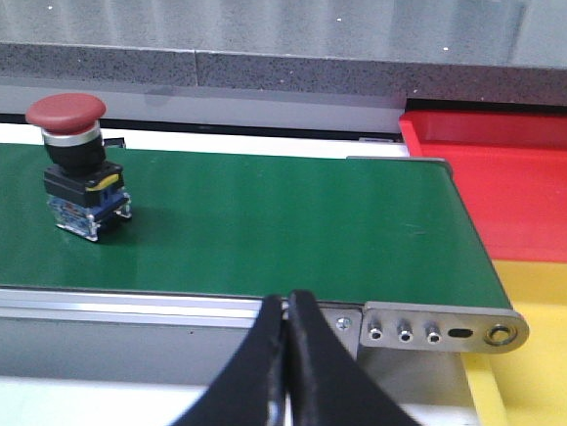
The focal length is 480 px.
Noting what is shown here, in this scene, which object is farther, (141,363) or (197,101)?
(197,101)

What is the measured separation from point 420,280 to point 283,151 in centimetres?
29.2

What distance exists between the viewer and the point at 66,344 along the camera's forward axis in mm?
265

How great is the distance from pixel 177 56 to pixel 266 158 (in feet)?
0.659

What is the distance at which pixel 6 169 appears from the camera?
1.111 feet

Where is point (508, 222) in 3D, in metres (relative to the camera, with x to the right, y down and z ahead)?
(0.193, 0.008, 0.415)

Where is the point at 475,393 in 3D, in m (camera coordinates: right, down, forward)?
(0.098, 0.092, 0.250)

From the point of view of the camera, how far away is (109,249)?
0.890 ft

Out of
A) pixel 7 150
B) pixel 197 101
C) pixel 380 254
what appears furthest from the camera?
pixel 197 101

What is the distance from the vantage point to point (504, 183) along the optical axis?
1.531ft

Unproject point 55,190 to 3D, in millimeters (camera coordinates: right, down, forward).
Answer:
(-125, -12, 266)

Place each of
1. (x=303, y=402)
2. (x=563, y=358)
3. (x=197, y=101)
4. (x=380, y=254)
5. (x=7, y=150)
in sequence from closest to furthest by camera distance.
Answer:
(x=303, y=402) < (x=380, y=254) < (x=563, y=358) < (x=7, y=150) < (x=197, y=101)

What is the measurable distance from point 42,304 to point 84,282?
23mm

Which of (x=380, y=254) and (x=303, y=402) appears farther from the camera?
(x=380, y=254)

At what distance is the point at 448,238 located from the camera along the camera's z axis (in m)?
0.286

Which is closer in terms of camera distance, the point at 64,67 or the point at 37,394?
the point at 37,394

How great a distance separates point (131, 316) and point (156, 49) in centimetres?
32.9

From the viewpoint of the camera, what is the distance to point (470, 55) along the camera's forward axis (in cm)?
49.3

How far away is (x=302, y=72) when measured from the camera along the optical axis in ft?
1.608

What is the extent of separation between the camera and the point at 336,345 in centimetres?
8.8

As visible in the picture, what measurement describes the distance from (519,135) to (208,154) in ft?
1.148

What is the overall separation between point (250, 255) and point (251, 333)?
178 millimetres

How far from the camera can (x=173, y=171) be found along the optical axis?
341 mm
